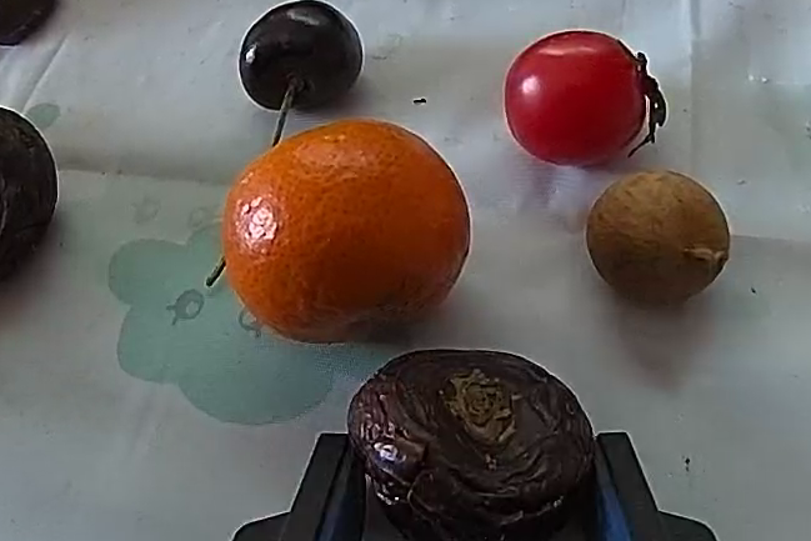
The width of the large orange seen at <346, 228> is 4.0 cm.
A gripper closing on the tomato seen at <582, 98> needs an opening of about 3.0 cm.
Between the tomato seen at <582, 98> and the dark wrinkled fruit seen at <471, 441>, the one lying at greater depth is the tomato.
